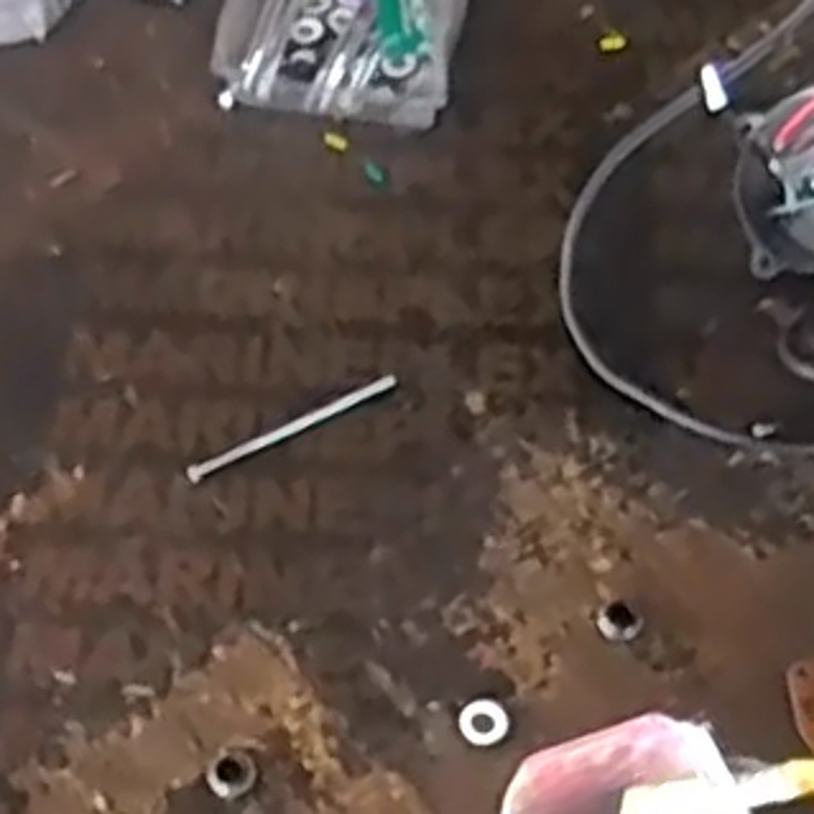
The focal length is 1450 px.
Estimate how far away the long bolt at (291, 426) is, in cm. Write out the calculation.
Edge pixels: (186, 478), (396, 379)
Actual size ≈ 12.7 cm
Size in pixels = √((396 − 186)² + (478 − 379)²) = 232 px
Distance = focal length × actual size ÷ size in pixels = 1450 × 12.7 ÷ 232 = 79.4 cm
